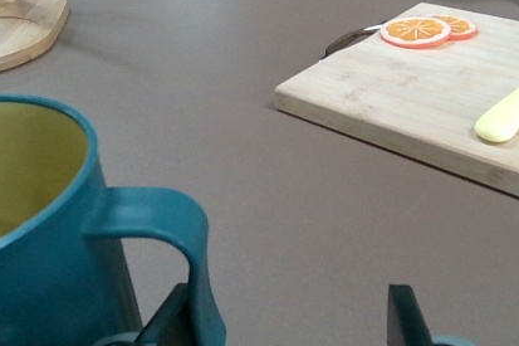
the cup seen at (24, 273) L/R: Left.
